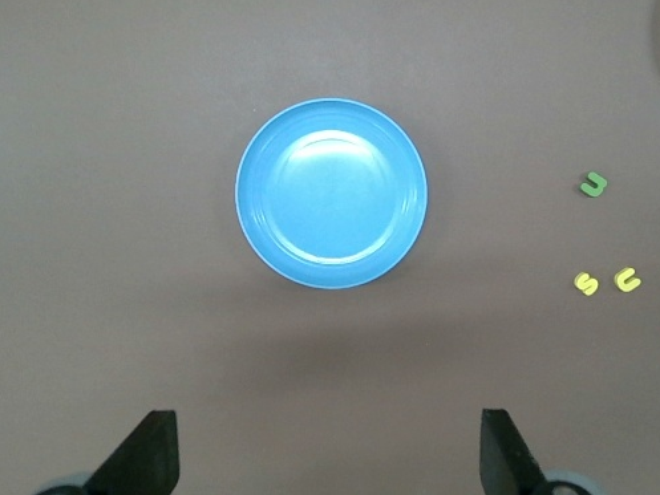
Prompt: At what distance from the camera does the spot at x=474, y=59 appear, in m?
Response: 0.528 metres.

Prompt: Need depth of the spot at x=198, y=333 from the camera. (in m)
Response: 0.581 metres.

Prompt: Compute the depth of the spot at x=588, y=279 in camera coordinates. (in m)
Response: 0.561 metres.

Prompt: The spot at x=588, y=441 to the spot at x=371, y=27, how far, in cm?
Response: 53.4 centimetres.

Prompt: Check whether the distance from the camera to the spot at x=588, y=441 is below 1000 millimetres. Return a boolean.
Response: True

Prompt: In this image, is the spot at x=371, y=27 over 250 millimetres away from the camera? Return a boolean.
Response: True

